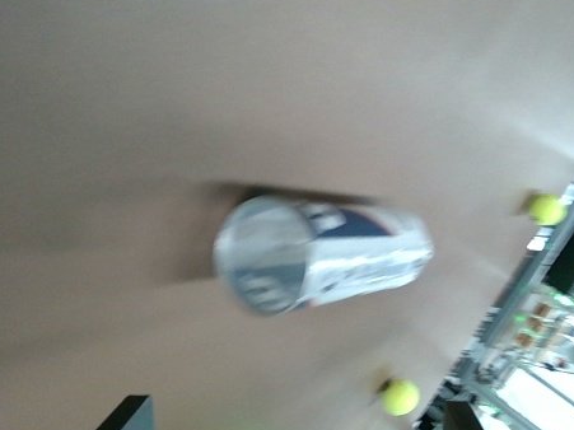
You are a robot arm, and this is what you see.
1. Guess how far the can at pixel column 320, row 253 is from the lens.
30.0 cm.
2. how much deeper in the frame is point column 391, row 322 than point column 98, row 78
50.5 cm.
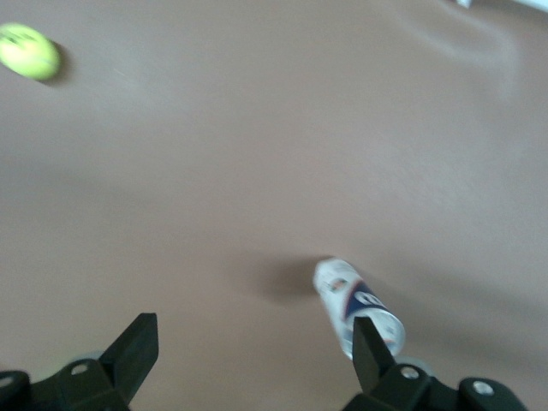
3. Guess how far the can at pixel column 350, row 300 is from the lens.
42.8 cm.
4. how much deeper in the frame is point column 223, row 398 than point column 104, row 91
10.3 cm.
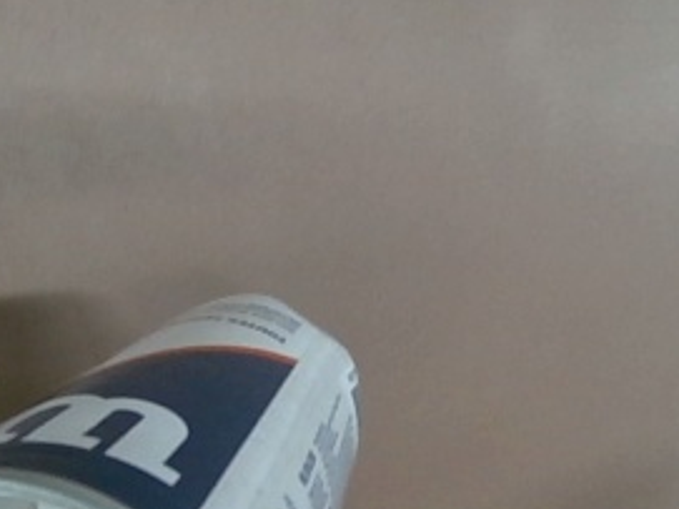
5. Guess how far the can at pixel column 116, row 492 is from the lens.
13.2 cm.
